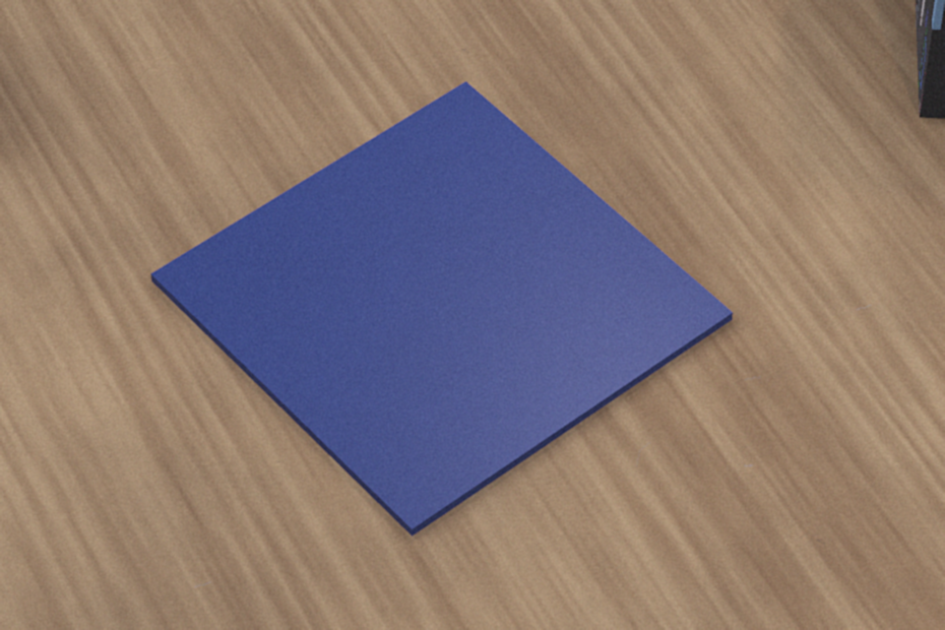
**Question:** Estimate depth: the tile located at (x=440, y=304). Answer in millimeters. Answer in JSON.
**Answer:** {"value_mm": 868}

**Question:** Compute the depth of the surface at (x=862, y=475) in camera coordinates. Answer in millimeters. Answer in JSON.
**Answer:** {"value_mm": 837}

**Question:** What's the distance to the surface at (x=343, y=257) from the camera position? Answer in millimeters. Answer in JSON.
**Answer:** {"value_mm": 878}

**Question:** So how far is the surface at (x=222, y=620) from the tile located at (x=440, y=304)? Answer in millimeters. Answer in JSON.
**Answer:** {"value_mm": 108}

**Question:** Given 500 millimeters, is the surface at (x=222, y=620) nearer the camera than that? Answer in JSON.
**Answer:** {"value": false}

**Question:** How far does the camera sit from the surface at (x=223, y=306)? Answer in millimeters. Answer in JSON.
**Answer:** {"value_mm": 867}

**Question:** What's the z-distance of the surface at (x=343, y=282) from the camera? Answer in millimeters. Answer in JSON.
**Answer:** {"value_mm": 873}

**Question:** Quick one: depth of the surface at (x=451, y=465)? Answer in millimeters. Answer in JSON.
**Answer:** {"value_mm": 835}

